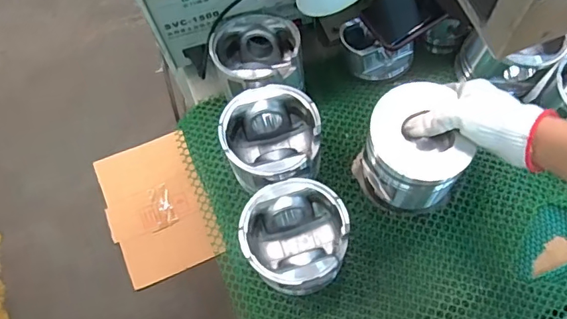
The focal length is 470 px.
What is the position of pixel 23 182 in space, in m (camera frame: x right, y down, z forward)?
(-0.783, 0.074, 1.474)

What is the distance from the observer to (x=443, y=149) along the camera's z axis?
1.615ft

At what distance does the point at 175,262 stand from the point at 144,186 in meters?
0.262

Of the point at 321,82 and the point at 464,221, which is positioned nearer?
the point at 464,221

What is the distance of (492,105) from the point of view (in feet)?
1.498

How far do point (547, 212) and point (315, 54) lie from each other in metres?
0.379

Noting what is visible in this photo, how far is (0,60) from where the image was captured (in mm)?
1715

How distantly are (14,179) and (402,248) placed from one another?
4.376 ft

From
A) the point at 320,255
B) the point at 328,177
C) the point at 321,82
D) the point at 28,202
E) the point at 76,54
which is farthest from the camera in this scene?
the point at 76,54

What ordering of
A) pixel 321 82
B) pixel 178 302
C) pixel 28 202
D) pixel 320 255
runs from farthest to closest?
pixel 28 202
pixel 178 302
pixel 321 82
pixel 320 255

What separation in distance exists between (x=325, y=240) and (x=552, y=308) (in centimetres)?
28.0

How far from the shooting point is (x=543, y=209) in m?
0.559

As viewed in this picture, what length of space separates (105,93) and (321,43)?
52.77 inches

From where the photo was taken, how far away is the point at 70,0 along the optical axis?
1825mm

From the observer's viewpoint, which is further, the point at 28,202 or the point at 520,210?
the point at 28,202

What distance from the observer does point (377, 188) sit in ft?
1.787

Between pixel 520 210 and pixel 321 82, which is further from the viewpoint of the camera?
pixel 321 82

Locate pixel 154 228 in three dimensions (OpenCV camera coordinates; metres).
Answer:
(-0.377, 0.207, 1.398)

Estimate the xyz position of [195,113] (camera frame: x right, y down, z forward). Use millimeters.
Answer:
(-119, -62, 664)

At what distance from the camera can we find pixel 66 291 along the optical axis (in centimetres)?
132.4

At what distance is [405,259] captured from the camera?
546mm

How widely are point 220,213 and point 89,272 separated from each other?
92.0 centimetres

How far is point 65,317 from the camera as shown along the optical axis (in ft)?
4.285
